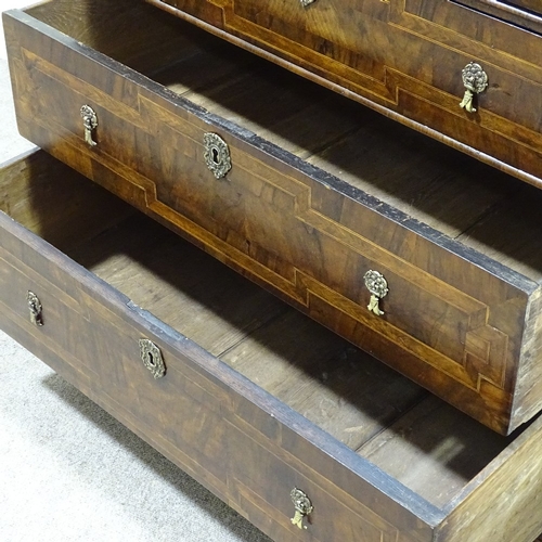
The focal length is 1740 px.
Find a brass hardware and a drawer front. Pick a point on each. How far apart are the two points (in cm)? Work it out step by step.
Brass hardware: at (473, 85), depth ≈ 211.5 cm
Drawer front: at (280, 222), depth ≈ 229.7 cm
Gap in the image plane ≈ 28.5 cm
Depth gap = 229.7 − 211.5 = 18.2 cm
Straight-line distance = √(gap in the image plane² + depth gap²) = √(28.5² + 18.2²) = 33.8 cm
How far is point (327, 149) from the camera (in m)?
2.529
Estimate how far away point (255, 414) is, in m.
2.254
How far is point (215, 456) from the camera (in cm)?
240.2
